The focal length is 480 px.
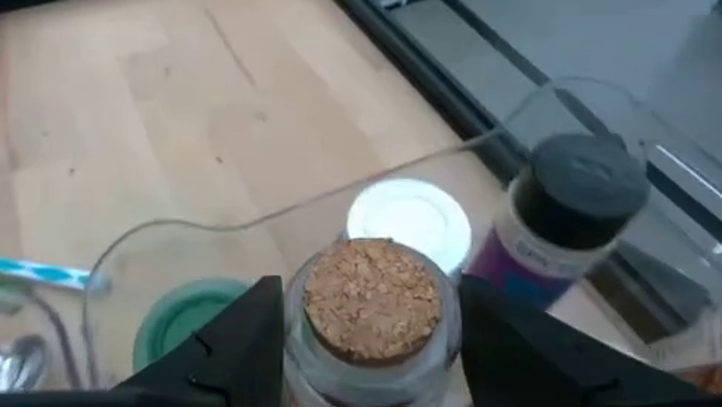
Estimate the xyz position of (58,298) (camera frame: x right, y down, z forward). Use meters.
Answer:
(-0.174, 0.054, 0.259)

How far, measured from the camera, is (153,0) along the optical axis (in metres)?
0.445

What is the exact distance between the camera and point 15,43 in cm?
39.1

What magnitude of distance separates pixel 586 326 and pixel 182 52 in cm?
36.5

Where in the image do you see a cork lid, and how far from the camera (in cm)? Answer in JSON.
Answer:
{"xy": [375, 332], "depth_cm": 9.5}

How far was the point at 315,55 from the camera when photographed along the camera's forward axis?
0.412 m

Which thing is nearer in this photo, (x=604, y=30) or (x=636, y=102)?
(x=636, y=102)

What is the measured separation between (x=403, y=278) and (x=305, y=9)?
407 millimetres

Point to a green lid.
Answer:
(190, 323)

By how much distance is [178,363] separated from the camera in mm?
64

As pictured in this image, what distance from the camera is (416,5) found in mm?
2072

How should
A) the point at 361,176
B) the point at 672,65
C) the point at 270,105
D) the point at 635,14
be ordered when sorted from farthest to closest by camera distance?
the point at 635,14 → the point at 672,65 → the point at 270,105 → the point at 361,176

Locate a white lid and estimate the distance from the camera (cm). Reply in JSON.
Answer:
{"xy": [409, 218], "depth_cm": 17.9}

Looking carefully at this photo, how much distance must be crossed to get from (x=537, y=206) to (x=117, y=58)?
35.9 centimetres

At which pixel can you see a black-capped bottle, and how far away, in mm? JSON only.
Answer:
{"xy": [580, 187], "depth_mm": 187}

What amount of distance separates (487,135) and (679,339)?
0.623 ft

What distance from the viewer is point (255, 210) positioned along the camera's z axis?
0.309m

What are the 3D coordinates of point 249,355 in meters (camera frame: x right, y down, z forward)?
(-0.016, 0.022, 0.069)

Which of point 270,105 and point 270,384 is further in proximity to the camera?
point 270,105

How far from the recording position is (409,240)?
0.567 ft

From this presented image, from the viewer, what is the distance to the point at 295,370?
0.332 feet
